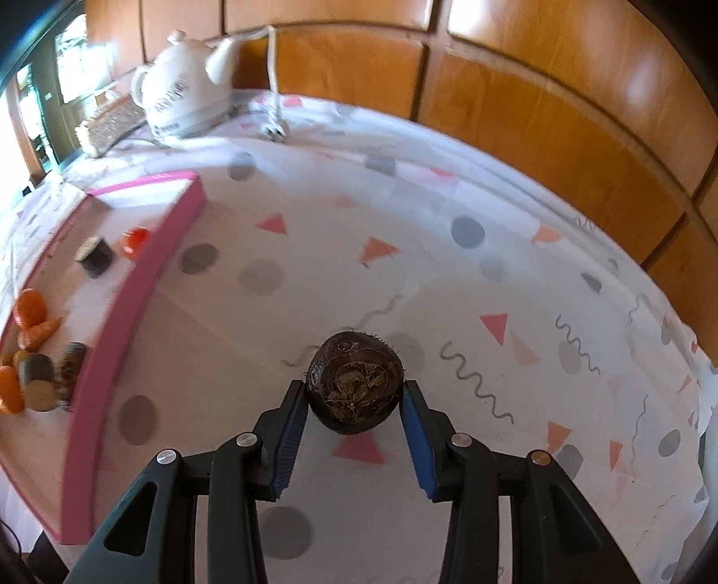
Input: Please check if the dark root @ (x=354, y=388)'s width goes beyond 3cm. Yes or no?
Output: Yes.
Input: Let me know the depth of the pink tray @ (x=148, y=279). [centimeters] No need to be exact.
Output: 15cm.
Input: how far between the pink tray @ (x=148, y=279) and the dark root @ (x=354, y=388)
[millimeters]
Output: 161mm.
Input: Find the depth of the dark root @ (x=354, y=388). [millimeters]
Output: 109mm.
